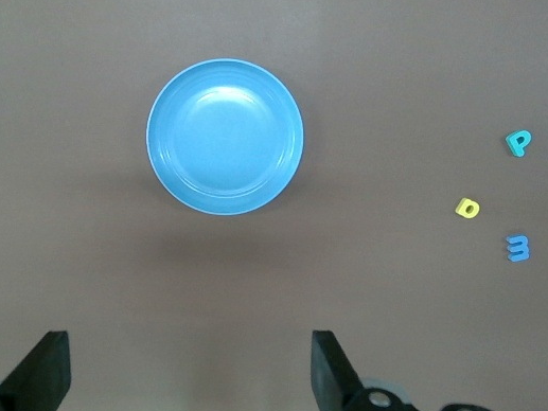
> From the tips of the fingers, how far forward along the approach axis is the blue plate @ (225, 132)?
38.0 cm
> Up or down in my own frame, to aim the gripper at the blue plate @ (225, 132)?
Up
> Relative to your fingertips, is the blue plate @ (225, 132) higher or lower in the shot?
Higher
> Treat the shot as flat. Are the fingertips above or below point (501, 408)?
Above
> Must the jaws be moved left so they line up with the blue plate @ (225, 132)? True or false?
False
